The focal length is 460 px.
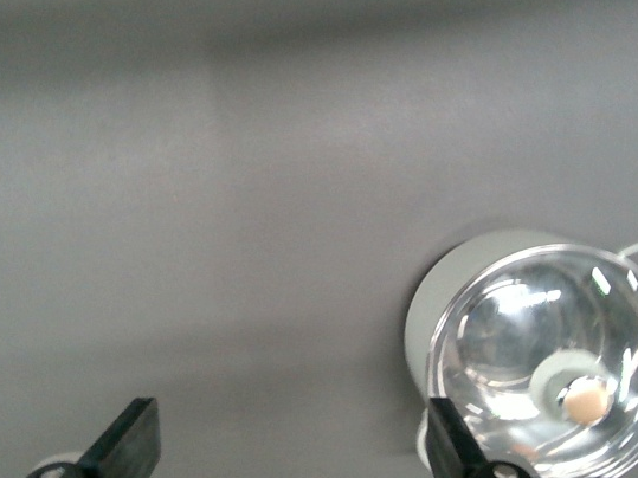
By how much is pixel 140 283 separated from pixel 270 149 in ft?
0.756

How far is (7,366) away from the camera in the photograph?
577 millimetres

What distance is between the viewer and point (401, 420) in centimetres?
58.0

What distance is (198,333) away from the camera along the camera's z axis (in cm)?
56.9

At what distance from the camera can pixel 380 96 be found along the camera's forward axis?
53.7cm

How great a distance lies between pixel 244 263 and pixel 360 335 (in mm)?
169

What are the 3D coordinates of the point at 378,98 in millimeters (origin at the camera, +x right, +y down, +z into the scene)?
(69, -163, 537)

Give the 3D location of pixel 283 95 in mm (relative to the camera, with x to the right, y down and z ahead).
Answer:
(-41, -167, 538)

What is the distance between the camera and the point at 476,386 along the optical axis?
1.703 ft

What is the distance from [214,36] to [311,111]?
141 millimetres

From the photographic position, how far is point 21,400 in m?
0.582

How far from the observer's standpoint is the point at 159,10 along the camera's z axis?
0.528m

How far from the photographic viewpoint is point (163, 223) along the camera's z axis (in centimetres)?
55.5

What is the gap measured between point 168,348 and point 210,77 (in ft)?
1.097

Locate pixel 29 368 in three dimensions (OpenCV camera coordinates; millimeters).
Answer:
(-374, 167, 577)

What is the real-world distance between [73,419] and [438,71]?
63.0cm

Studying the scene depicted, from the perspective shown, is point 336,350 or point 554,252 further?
point 336,350

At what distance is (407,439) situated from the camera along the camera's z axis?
1.912 feet

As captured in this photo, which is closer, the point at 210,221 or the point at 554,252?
the point at 554,252

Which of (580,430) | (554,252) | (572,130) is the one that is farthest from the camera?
(572,130)

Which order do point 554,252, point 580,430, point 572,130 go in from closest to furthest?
point 554,252 < point 580,430 < point 572,130

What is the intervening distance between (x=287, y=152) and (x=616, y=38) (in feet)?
1.304

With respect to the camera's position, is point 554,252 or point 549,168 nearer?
point 554,252
